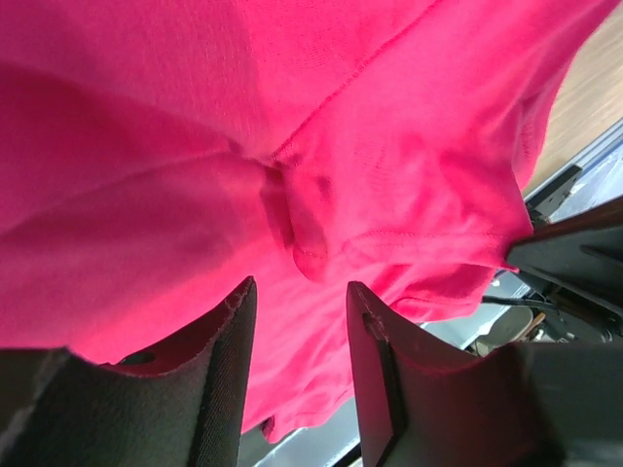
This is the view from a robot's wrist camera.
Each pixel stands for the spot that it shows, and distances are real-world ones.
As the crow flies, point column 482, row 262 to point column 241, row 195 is 15.3 centimetres.
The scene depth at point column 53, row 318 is 11.7 centimetres.
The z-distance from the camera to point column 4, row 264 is 9.7 centimetres.
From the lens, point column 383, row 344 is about 8.1 centimetres away.
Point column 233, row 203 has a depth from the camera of 13.3 centimetres.
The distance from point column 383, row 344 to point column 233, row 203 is 7.6 centimetres.
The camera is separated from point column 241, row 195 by 13.3 centimetres.
